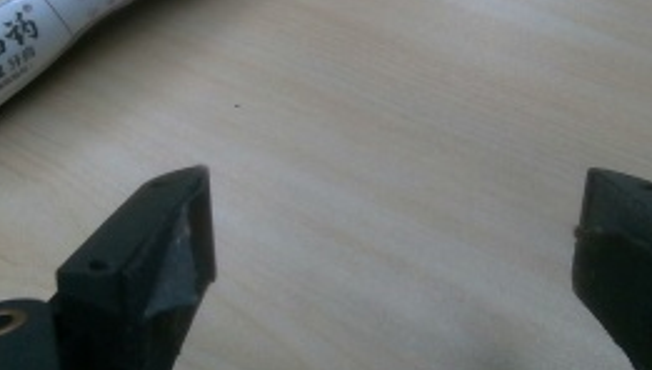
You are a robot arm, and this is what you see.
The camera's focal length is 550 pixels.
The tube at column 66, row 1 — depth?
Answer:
15.0 centimeters
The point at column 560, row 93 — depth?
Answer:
16.4 centimeters
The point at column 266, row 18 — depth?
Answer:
18.4 centimeters
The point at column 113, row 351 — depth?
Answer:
6.6 centimeters
